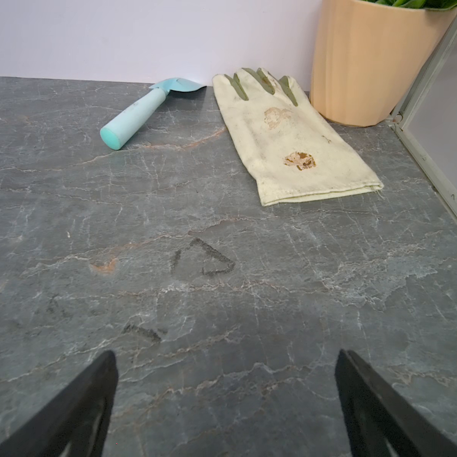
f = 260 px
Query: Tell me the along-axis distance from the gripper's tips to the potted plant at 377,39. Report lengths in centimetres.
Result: Approx. 24 cm.
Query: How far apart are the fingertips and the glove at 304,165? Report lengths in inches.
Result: 9 in, roughly.
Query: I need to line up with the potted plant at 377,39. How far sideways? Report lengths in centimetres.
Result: 15 cm right to line up with the potted plant at 377,39.
